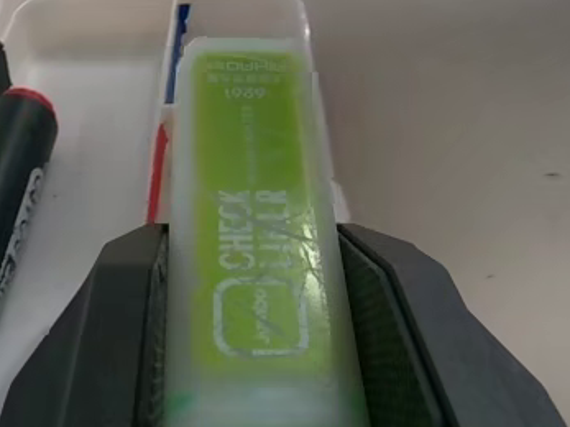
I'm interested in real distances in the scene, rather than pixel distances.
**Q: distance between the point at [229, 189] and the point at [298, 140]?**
0.016 meters

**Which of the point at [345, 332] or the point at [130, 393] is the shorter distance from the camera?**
the point at [130, 393]

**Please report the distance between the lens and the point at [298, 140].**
0.106 meters

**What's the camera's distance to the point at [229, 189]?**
0.098 meters

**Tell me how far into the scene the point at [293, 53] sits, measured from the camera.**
0.120 meters

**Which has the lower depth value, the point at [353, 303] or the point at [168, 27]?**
the point at [353, 303]

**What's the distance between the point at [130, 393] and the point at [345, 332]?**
0.032 meters

